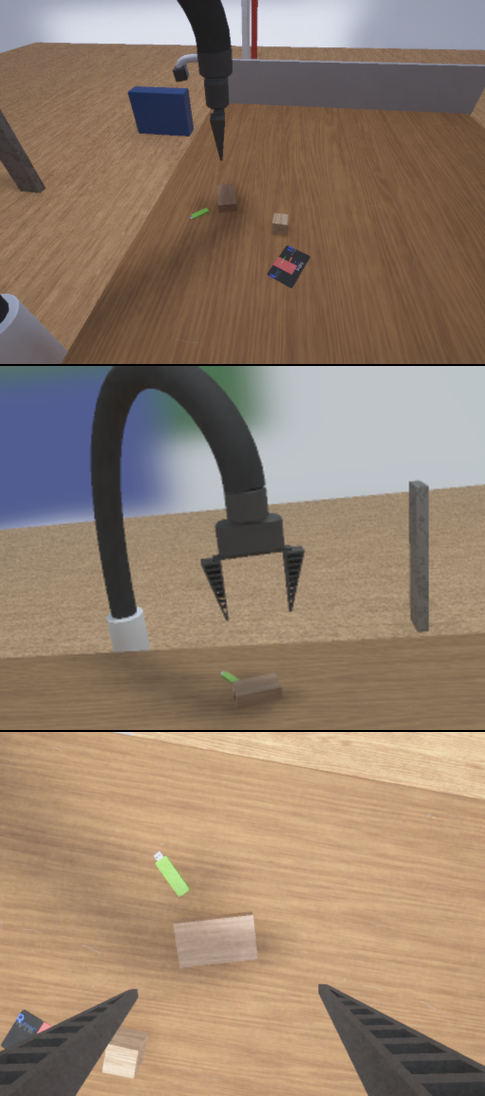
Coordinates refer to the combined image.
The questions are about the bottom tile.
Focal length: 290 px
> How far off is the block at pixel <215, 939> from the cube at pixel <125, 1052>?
14.6 cm
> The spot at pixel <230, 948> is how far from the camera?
27.9 cm
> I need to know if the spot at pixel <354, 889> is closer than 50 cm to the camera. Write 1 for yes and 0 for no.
1
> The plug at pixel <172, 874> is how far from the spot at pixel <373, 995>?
24.8 cm
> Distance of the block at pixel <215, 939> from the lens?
27.8 cm
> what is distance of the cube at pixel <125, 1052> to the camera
28.8 cm
